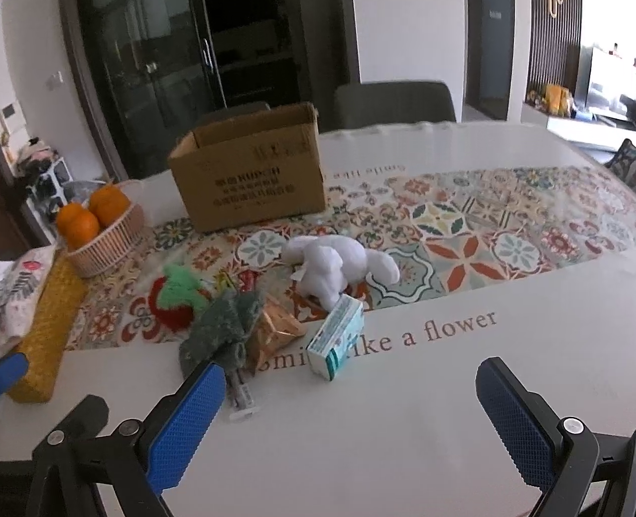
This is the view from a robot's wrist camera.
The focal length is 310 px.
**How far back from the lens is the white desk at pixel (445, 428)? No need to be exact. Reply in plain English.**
Looks like 23 centimetres.

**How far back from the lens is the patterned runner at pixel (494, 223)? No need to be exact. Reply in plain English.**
Looks like 42 centimetres.

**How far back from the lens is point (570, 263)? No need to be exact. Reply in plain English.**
Looks like 34 centimetres.

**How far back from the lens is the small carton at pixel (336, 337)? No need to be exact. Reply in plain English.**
Looks like 27 centimetres.

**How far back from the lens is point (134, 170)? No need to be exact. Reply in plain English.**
Looks like 167 centimetres.

